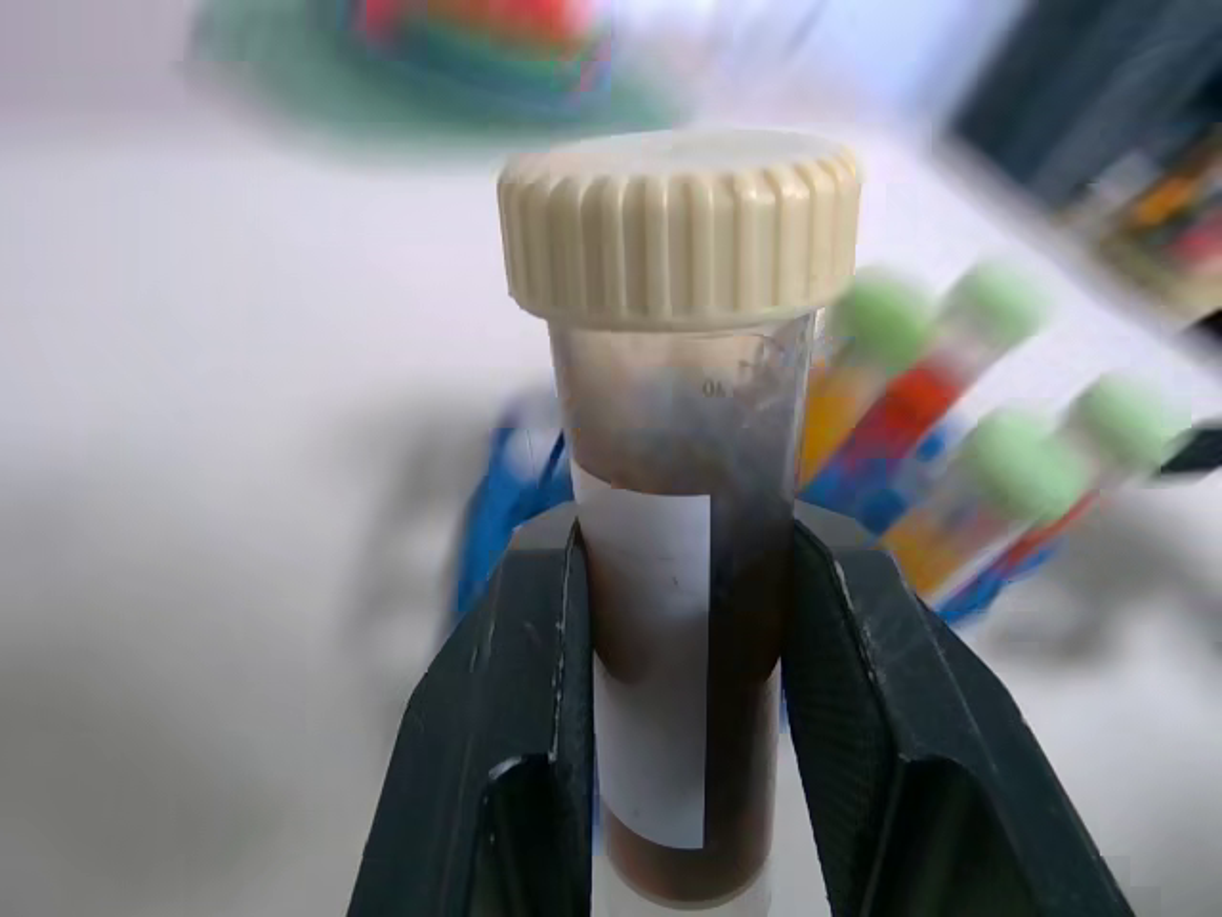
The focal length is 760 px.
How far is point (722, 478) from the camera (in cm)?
7.4
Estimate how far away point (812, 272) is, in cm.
6.8
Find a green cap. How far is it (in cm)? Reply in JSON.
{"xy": [1117, 411], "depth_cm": 24.8}
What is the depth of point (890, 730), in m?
0.059
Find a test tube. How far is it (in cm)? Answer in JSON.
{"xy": [680, 258], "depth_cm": 6.4}
